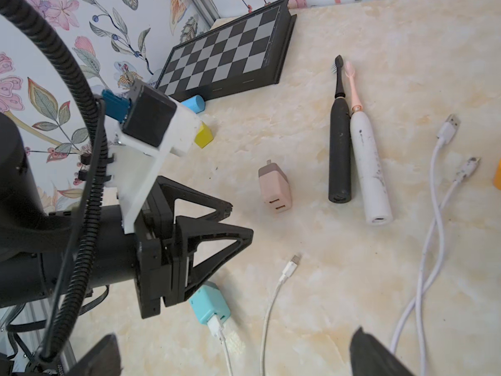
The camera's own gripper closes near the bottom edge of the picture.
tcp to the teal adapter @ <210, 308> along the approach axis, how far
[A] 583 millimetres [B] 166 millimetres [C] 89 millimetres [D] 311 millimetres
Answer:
[B] 166 millimetres
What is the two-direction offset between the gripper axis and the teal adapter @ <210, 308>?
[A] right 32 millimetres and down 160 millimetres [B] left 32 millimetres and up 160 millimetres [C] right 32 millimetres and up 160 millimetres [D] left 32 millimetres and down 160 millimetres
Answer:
[D] left 32 millimetres and down 160 millimetres
